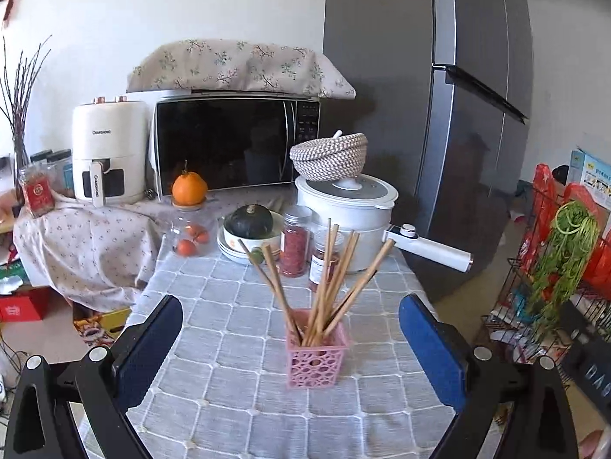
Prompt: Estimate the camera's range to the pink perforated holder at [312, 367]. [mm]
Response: 309

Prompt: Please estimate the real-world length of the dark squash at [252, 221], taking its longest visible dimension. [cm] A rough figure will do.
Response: 11

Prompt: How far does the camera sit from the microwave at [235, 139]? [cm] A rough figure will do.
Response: 66

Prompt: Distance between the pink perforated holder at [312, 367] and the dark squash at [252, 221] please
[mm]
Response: 365

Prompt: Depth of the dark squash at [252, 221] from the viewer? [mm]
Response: 597

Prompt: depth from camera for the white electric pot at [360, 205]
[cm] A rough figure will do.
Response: 50

